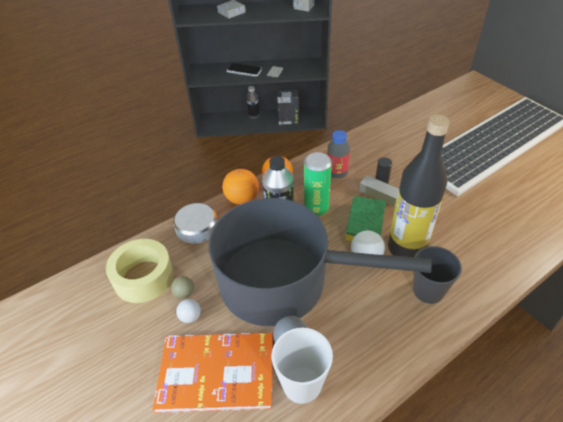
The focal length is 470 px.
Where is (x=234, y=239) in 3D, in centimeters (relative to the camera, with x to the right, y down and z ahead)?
(-8.8, 5.4, 88.8)

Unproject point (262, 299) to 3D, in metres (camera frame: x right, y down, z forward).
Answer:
(-0.029, 0.139, 0.741)

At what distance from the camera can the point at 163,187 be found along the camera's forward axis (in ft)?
6.952

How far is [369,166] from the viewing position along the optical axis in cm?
108.1

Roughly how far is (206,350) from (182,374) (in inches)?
2.04

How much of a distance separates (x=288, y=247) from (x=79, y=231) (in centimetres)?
133.0

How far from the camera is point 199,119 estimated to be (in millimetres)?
2447

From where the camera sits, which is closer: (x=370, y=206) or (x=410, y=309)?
(x=410, y=309)

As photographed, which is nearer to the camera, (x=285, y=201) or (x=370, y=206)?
(x=285, y=201)

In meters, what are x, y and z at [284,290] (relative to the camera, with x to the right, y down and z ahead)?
(0.005, 0.124, 0.729)

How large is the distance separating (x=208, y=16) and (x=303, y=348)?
167.0 centimetres

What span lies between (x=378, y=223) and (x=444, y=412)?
807 millimetres

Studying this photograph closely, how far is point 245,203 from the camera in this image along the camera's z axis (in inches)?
33.49

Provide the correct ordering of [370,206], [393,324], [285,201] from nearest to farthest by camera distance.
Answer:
[393,324] < [285,201] < [370,206]

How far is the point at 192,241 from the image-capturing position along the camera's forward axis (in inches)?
36.57

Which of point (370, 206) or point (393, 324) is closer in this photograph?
point (393, 324)

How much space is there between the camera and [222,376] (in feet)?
2.416

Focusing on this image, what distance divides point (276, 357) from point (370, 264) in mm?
206

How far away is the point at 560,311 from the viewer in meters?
1.487

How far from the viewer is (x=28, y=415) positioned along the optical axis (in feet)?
2.366

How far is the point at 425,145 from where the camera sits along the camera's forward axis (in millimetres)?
724

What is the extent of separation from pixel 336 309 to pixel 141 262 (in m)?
0.382

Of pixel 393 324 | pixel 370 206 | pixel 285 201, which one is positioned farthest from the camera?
pixel 370 206
